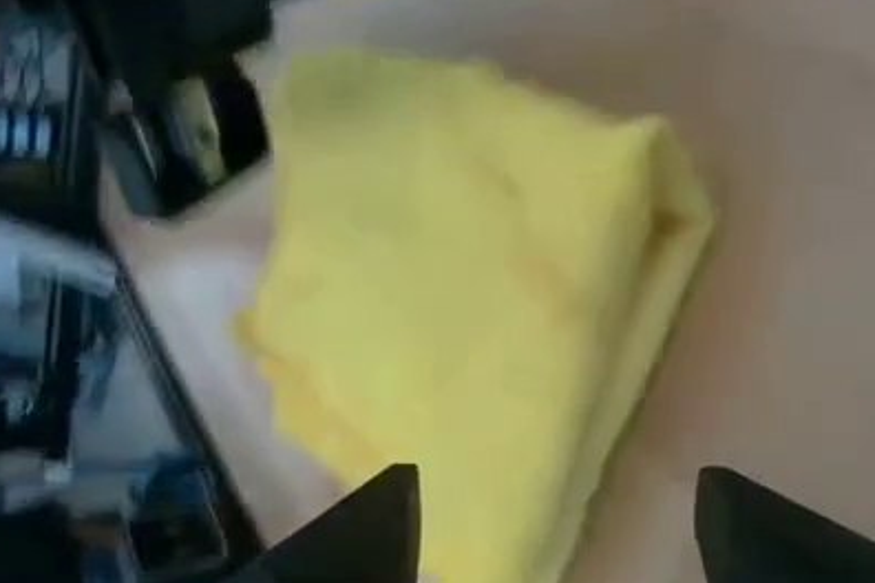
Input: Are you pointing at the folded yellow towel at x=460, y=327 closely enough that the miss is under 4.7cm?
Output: yes
